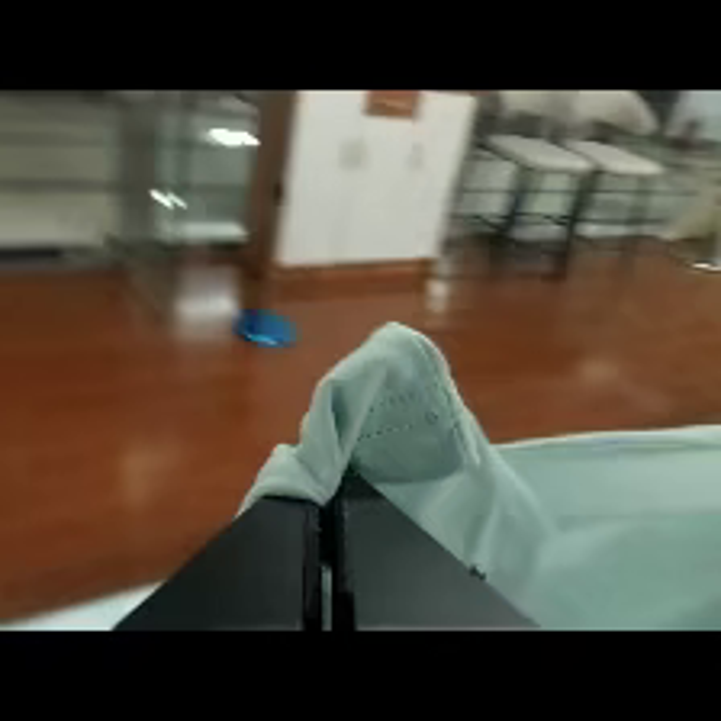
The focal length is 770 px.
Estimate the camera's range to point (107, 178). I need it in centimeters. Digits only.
202.0
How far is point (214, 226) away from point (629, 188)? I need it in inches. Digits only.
65.8
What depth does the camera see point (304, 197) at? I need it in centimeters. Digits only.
202.6
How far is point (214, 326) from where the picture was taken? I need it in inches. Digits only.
70.2
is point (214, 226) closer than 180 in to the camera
yes
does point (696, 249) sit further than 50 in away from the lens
yes
